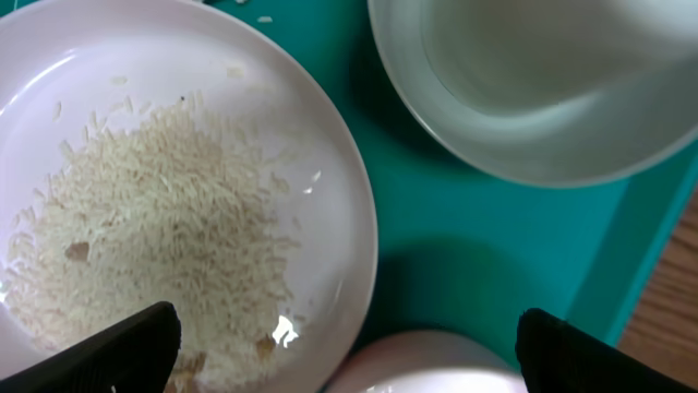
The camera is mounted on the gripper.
Q: Is the pixel column number of the plate seen at x=107, y=50 higher than that of the image's centre column?
A: no
Q: Suppose you stand behind the camera facing the same way. Which shoulder, right or left, is the white cup seen at x=521, y=54 closer to?
A: right
